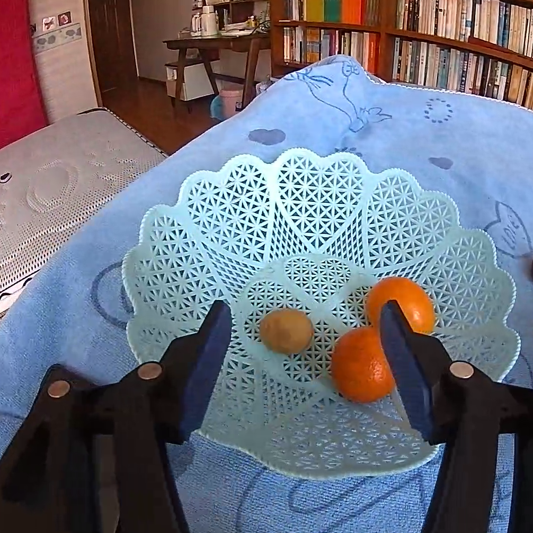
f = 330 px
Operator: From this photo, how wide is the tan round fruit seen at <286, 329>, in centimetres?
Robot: Best guess: 3.0 centimetres.
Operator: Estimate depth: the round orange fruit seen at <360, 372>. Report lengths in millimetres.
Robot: The round orange fruit seen at <360, 372> sits about 140 millimetres away.
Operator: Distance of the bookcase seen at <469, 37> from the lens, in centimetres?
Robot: 105.0 centimetres.
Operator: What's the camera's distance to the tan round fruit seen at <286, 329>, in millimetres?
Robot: Roughly 172 millimetres from the viewpoint.
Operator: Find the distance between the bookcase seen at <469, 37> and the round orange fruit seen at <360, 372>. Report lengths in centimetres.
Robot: That's roughly 140.5 centimetres.
